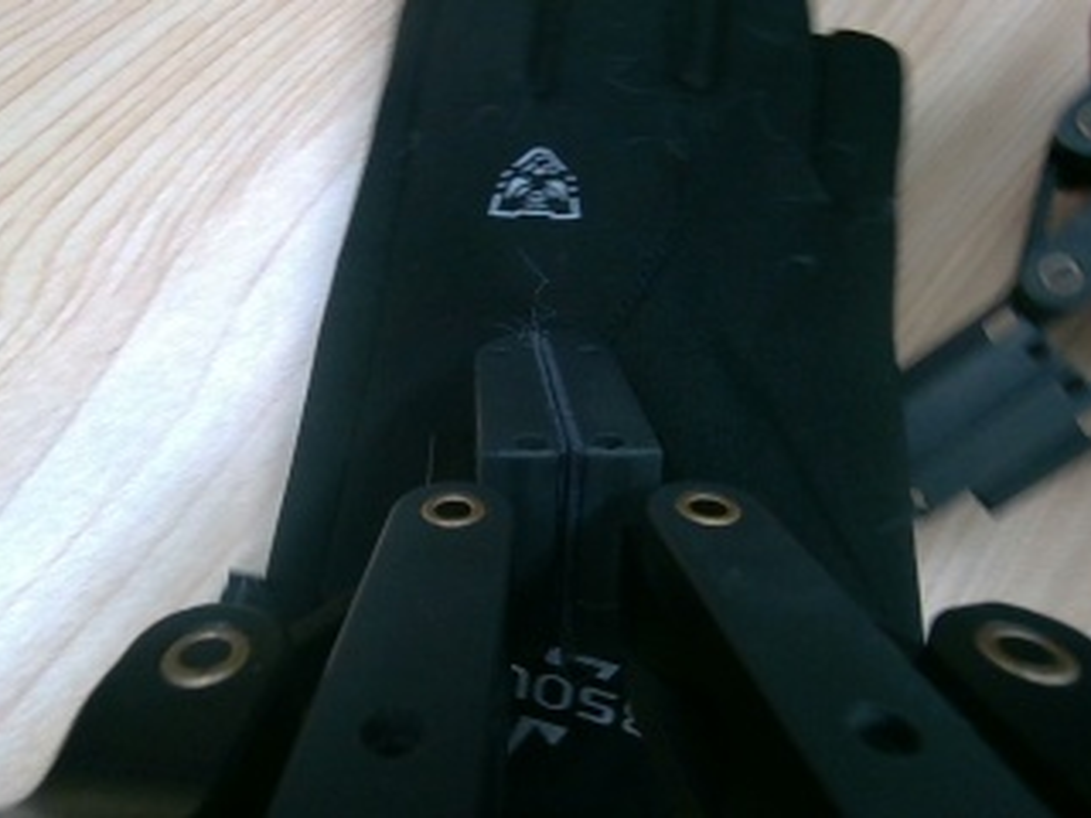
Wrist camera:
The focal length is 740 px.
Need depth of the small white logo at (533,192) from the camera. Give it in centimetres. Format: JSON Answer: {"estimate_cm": 13.1}
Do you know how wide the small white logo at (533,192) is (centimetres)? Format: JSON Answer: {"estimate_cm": 1.4}
